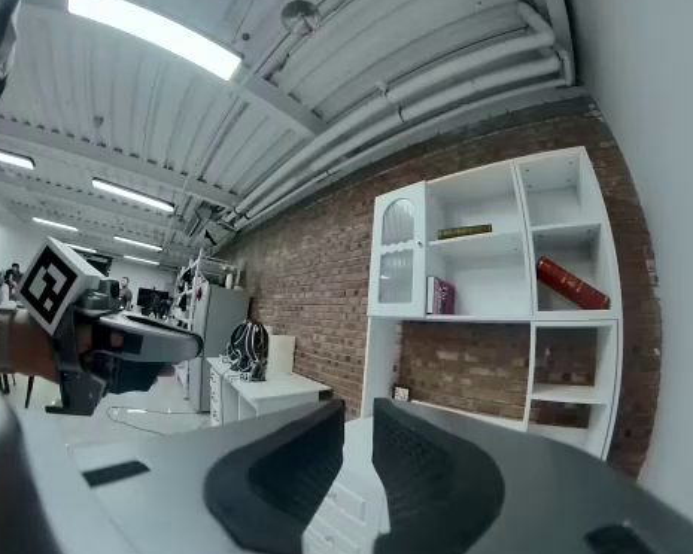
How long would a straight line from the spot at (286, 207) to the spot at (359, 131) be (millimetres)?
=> Straight line: 1462 mm.
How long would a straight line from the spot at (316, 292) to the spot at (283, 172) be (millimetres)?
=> Straight line: 1154 mm.
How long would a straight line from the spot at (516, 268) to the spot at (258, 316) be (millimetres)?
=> Straight line: 2564 mm.
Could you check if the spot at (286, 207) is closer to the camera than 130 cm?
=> No
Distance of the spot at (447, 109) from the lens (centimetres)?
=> About 117.7 cm.
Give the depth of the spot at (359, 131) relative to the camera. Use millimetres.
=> Maybe 1501 mm.
